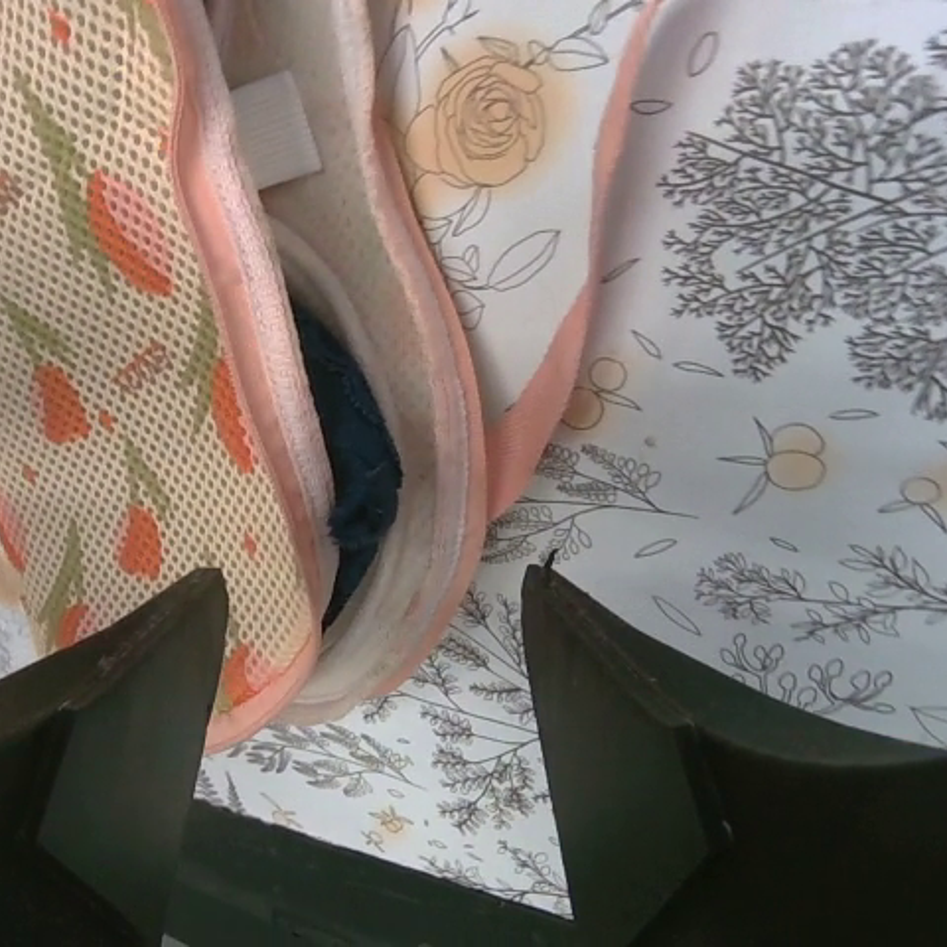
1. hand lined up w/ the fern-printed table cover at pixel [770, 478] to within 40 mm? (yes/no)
no
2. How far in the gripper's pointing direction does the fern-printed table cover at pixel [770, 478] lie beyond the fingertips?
26 mm
